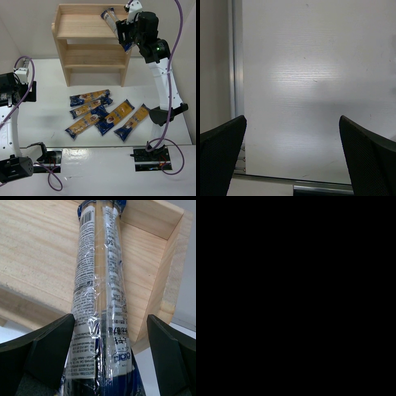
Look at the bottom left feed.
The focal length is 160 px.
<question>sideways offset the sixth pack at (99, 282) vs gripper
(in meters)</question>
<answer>0.011 meters to the left</answer>
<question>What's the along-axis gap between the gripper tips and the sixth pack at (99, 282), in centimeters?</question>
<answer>roughly 3.0 centimeters</answer>
